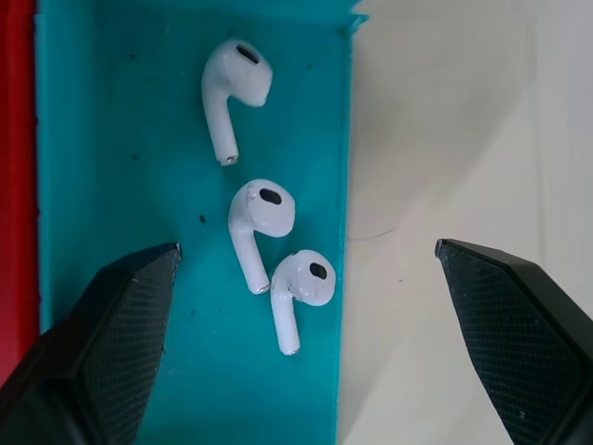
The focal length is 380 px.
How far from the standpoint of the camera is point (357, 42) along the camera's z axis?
13.3 cm

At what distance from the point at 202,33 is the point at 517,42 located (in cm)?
12.8

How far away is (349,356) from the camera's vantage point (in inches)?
5.71

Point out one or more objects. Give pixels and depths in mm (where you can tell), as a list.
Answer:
- earbuds (261, 217): 108 mm
- blue tray (104, 137)

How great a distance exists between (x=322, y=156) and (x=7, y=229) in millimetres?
93

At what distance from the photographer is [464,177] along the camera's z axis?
153 mm

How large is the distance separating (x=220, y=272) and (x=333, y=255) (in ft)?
0.134

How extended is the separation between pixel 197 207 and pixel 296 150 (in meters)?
0.039

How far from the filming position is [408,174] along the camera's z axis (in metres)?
0.145

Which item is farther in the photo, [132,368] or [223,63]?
[223,63]

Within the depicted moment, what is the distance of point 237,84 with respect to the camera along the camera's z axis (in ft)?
0.364

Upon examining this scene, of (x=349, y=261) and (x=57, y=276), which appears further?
(x=349, y=261)

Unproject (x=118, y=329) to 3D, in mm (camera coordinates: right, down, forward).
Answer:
(-31, 18, 64)

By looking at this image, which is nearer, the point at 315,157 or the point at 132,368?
the point at 132,368

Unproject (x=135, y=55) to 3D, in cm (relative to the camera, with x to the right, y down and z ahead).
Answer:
(-4.9, -5.0, 11.1)

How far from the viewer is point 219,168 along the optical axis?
122 mm

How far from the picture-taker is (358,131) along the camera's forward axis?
0.448 ft

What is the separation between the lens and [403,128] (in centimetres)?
14.2
